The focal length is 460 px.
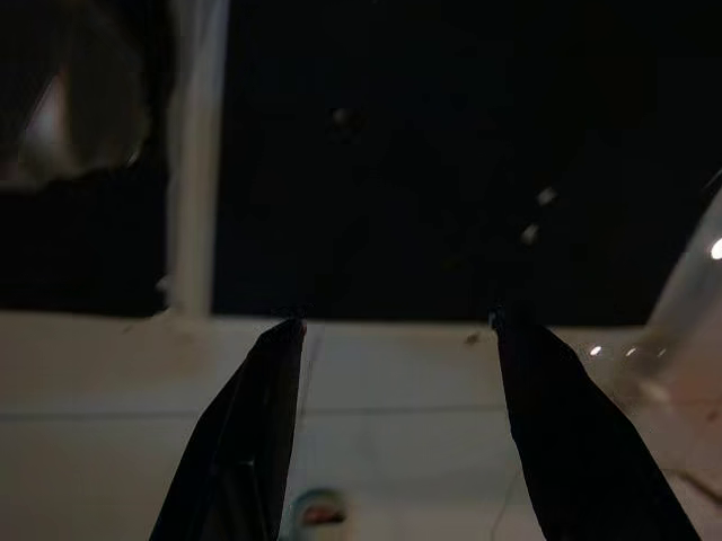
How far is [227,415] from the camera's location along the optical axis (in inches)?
2.90

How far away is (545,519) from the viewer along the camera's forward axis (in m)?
0.081

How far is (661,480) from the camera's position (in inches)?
2.56
